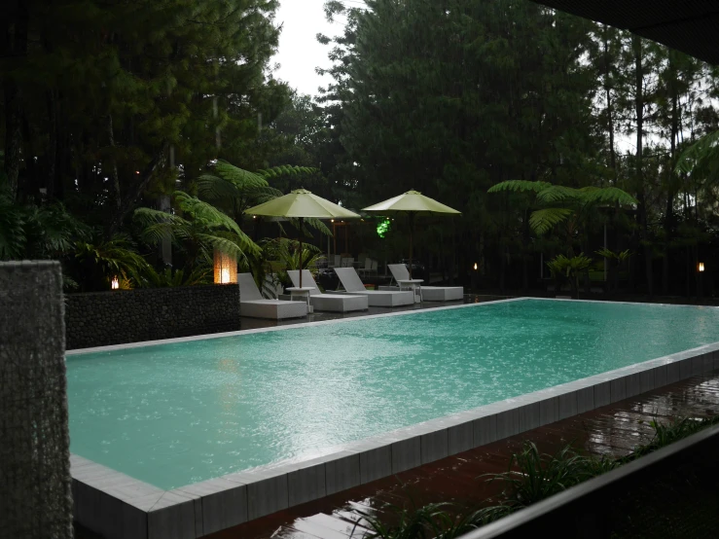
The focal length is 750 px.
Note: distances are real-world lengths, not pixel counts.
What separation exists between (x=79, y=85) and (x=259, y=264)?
5920mm

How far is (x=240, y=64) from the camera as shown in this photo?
19.3 meters

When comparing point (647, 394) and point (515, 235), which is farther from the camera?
point (515, 235)

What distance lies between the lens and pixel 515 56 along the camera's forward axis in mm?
19469

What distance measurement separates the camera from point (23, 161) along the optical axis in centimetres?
1291

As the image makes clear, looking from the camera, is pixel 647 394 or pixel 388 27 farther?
pixel 388 27

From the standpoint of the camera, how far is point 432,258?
86.2 feet

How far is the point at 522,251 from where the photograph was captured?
19188mm

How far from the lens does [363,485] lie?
4.44m

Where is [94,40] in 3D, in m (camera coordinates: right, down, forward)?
(-3.74, -3.23, 10.54)

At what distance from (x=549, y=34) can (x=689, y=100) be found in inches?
147

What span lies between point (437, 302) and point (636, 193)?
578 cm

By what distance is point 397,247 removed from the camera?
68.8ft

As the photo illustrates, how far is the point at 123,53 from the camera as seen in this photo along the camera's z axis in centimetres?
1408

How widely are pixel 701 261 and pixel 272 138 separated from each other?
473 inches

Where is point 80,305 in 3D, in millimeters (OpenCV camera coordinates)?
(-3608, 471, 9648)

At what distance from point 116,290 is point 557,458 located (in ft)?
24.5

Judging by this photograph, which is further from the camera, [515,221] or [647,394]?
[515,221]

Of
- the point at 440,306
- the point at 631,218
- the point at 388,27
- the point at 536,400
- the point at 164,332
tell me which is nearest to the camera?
the point at 536,400

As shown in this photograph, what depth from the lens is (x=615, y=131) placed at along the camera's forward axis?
61.4 feet

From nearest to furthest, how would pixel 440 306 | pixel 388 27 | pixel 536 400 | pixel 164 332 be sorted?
pixel 536 400 → pixel 164 332 → pixel 440 306 → pixel 388 27

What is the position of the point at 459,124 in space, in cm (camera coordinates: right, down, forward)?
(279, -405, 2077)

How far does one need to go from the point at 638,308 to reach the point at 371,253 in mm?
9377
